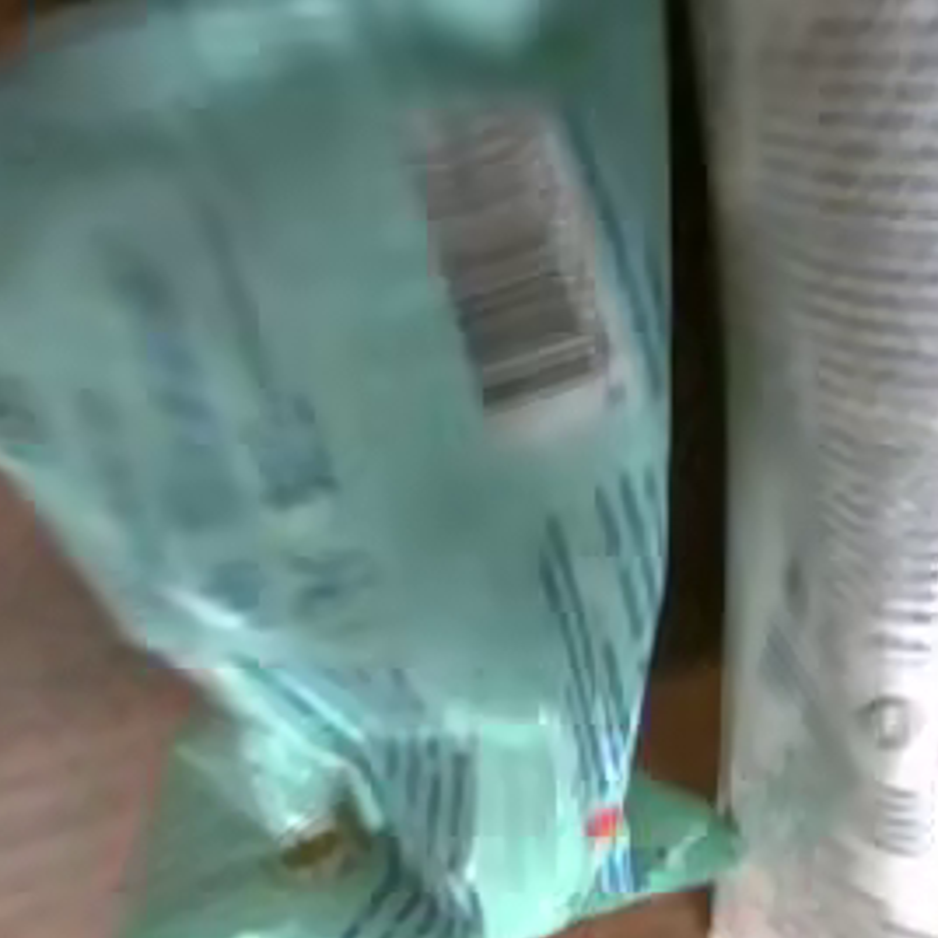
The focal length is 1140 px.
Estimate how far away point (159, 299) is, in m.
0.091
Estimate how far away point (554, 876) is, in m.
0.125
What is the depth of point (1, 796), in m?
0.166
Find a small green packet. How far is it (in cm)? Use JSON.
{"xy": [225, 253], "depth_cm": 9.1}
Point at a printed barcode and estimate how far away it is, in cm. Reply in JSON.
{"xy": [498, 187], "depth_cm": 9.4}
